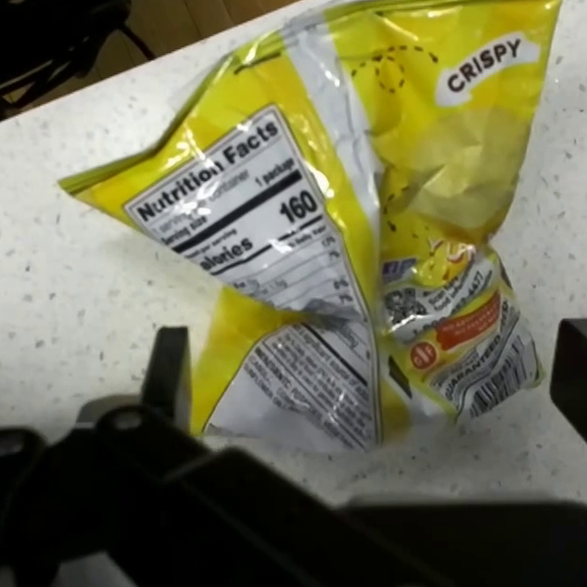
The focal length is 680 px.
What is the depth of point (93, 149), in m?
0.228
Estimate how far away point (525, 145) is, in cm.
16.3
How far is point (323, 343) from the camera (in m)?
0.189
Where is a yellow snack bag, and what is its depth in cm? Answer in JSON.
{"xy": [324, 182], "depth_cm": 15.5}
